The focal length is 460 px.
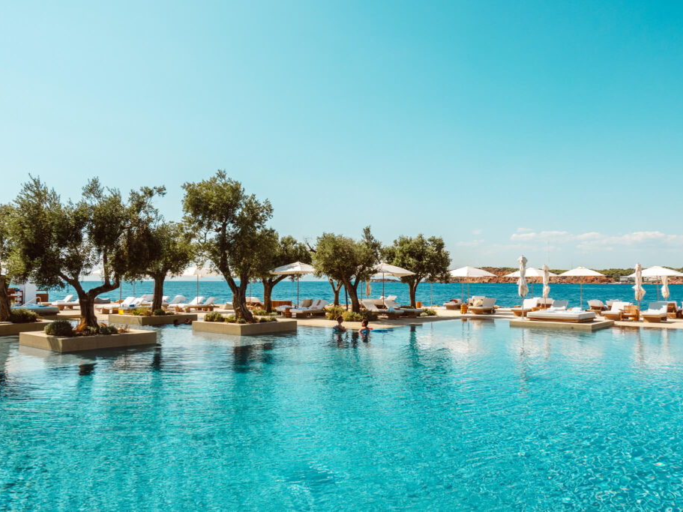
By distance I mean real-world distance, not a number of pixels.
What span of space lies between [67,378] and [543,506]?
10377 millimetres

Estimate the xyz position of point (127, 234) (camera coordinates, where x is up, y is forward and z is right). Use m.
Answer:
(0.75, 15.81, -7.39)

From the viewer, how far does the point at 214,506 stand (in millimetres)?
5095

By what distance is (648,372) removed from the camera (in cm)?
1193

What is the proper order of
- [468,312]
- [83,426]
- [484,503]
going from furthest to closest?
[468,312] → [83,426] → [484,503]

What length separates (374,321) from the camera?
79.5ft

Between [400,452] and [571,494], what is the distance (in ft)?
7.20

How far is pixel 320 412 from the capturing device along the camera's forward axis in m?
8.38

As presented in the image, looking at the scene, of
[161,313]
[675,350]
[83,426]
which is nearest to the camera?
[83,426]

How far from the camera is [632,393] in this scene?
32.3 feet

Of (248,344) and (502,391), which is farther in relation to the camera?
(248,344)

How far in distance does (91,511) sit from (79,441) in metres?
2.30

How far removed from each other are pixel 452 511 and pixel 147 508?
3.34 meters

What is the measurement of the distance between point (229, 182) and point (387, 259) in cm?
1562

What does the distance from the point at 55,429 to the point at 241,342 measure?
31.9 feet

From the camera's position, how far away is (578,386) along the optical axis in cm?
1044

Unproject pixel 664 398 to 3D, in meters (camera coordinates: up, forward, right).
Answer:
(-2.90, 9.47, 6.57)

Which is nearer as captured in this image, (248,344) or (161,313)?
(248,344)

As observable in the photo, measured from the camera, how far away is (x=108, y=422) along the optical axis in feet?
25.3

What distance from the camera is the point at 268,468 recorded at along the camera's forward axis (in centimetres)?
606

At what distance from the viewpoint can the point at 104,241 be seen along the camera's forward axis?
15213 mm

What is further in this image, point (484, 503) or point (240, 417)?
point (240, 417)

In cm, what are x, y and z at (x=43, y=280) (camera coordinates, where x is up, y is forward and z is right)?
(-81, 1493, -978)
